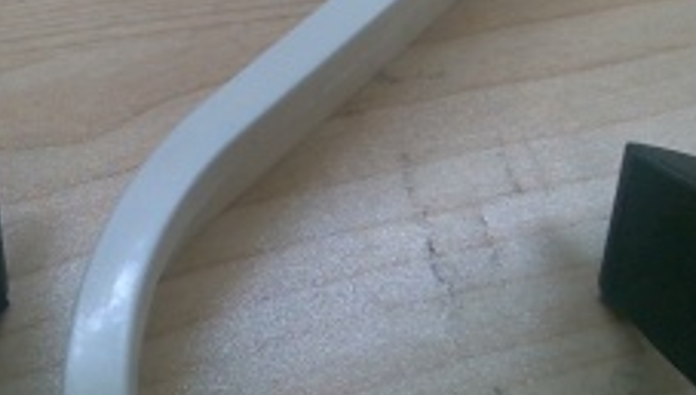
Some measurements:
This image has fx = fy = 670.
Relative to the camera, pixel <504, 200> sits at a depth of 4.4 inches.
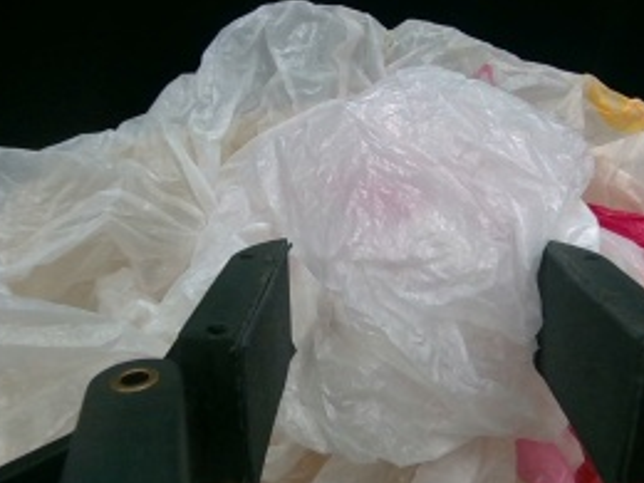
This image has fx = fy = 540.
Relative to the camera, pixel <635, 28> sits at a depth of 51.4 inches.
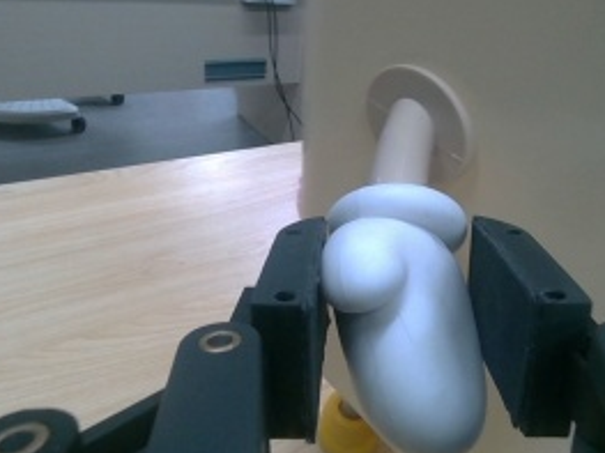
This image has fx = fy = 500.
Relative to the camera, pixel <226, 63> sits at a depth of 62.3 inches.
